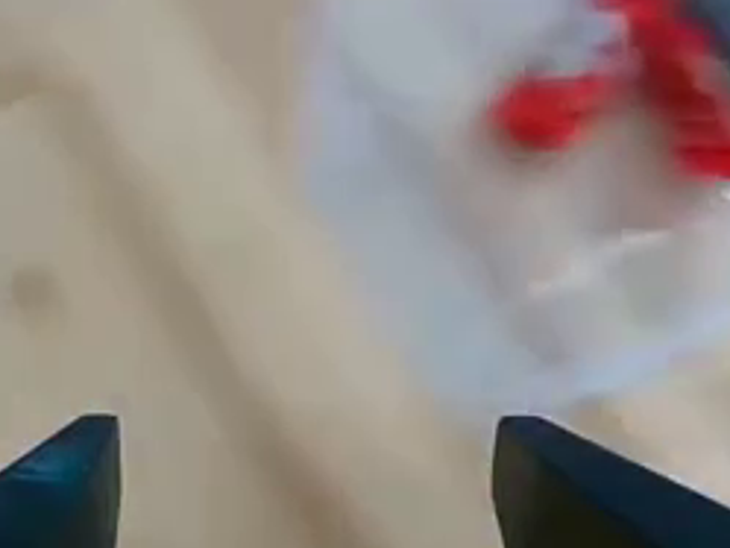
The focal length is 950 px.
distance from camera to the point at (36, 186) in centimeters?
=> 30.9
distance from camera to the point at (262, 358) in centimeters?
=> 30.5
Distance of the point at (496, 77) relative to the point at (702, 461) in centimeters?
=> 15.7
